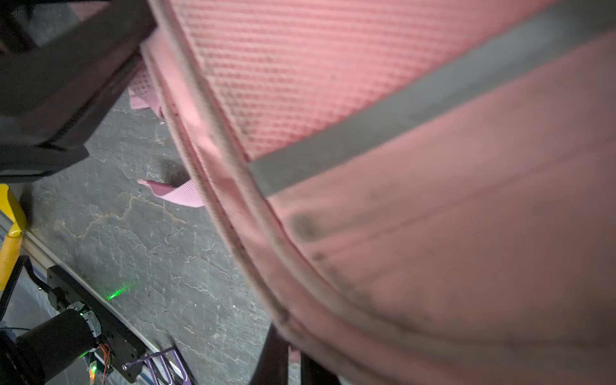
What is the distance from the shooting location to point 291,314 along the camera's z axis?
0.08m

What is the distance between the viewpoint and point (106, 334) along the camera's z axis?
29.5 cm

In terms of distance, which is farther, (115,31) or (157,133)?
(157,133)

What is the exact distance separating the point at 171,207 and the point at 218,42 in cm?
19.2

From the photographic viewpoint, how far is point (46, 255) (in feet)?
1.10

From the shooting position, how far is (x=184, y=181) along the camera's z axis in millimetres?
202

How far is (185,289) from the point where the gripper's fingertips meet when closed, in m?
0.19

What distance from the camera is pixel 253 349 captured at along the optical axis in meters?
0.21

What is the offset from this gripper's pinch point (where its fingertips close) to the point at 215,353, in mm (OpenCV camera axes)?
(-92, 114, 142)

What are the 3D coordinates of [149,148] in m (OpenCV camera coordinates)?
(-0.145, -0.040, 0.209)

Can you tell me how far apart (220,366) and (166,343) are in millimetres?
83

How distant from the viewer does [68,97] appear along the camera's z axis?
6.8cm

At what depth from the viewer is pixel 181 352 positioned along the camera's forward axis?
25.9 centimetres

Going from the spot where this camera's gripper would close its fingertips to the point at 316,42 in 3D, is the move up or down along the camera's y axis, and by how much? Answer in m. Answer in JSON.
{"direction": "up", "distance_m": 0.088}

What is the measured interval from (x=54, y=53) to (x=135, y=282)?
0.28 m

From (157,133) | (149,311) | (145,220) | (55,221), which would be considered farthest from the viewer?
(55,221)

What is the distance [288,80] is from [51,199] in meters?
0.41

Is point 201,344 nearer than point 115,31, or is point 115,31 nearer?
point 115,31

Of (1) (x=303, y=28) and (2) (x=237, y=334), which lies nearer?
(1) (x=303, y=28)

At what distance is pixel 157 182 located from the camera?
0.21m

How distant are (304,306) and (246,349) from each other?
0.18 meters

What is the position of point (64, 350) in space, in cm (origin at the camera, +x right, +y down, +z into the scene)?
(-29.4, 18.6, 27.1)

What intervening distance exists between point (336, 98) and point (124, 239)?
0.989ft

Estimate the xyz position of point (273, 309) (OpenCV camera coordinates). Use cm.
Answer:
(-1.0, 4.4, 8.6)

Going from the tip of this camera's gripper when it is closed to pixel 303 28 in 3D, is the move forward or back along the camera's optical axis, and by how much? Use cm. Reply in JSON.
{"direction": "back", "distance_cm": 3.7}

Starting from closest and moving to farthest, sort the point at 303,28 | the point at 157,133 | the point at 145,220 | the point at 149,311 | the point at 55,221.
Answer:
the point at 303,28, the point at 157,133, the point at 145,220, the point at 149,311, the point at 55,221

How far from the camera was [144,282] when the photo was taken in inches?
10.16
